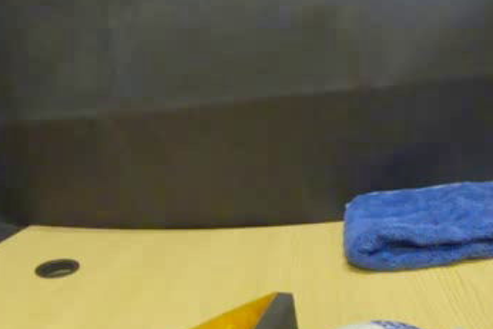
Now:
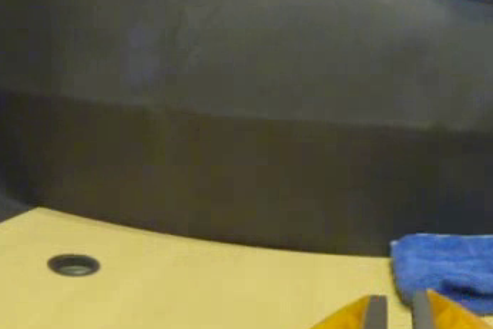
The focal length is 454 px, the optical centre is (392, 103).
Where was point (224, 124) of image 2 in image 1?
[166, 118]
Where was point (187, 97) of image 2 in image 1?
[128, 100]
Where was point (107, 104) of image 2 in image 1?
[63, 120]
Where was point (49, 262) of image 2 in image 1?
[35, 271]
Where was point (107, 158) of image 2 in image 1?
[75, 169]
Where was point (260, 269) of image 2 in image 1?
[223, 249]
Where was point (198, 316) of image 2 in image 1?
[160, 297]
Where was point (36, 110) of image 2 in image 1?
[6, 138]
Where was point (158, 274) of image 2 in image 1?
[131, 265]
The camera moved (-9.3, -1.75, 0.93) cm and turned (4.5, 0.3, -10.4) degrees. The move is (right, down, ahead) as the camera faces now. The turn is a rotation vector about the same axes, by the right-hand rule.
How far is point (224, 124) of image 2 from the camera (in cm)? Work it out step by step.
In image 1: (166, 118)
Lens distortion: too large to triangulate
Depth by eye ≈ 51.8 cm
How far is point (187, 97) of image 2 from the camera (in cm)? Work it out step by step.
In image 1: (128, 100)
Lens distortion: too large to triangulate
Depth by eye ≈ 50.7 cm
